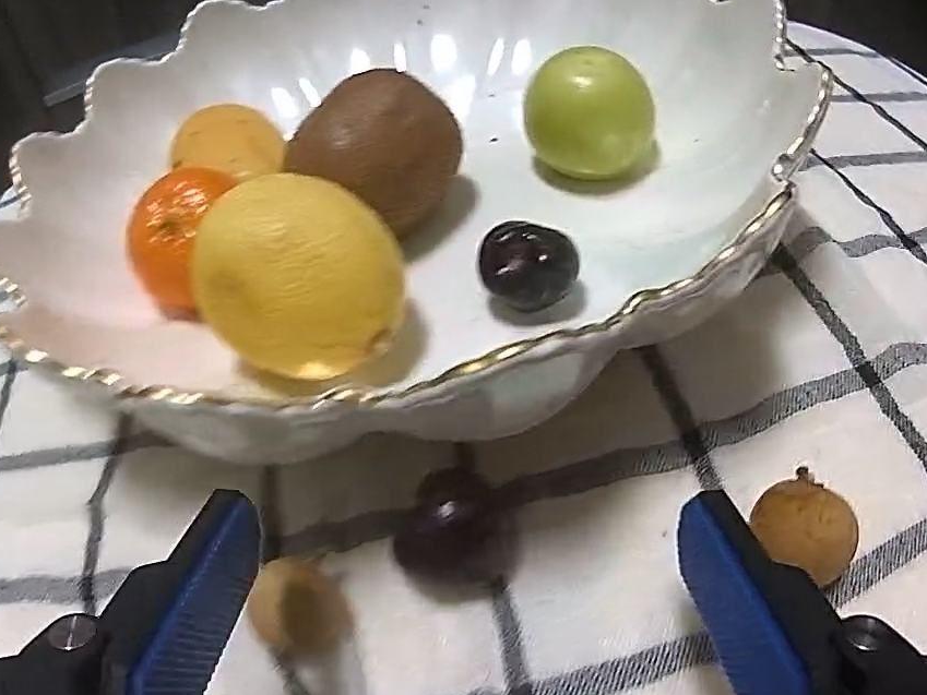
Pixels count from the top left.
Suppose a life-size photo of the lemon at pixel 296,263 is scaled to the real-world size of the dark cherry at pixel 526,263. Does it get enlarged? no
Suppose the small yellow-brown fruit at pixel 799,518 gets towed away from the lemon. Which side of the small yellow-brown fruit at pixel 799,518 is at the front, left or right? right
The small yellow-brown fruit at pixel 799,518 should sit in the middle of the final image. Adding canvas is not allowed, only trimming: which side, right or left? left
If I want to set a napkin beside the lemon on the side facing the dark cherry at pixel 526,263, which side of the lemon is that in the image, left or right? right
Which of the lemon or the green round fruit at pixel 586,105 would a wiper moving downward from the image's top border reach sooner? the green round fruit
